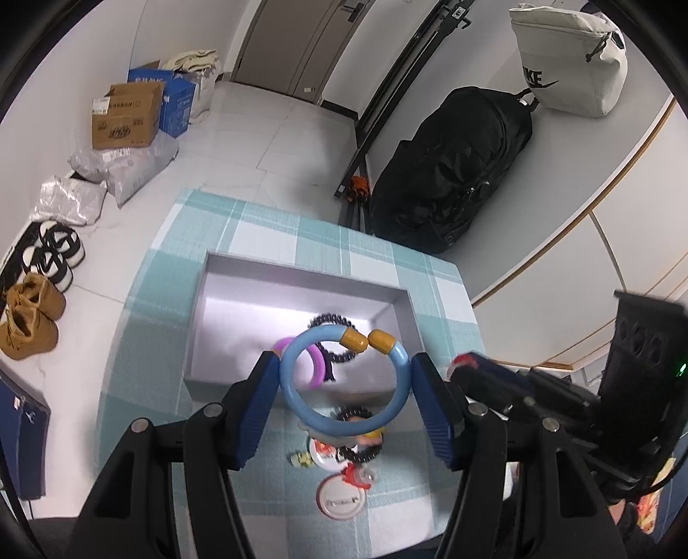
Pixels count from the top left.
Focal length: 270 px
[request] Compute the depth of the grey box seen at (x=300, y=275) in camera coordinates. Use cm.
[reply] 21.2 centimeters
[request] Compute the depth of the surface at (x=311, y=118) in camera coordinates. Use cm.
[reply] 166.1 centimeters
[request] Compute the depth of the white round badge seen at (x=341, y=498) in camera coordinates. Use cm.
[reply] 16.7 centimeters
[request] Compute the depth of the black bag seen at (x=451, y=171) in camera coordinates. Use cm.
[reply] 42.4 centimeters
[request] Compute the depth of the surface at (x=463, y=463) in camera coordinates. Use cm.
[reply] 6.0 centimeters
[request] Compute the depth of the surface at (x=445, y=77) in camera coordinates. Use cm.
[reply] 72.5 centimeters
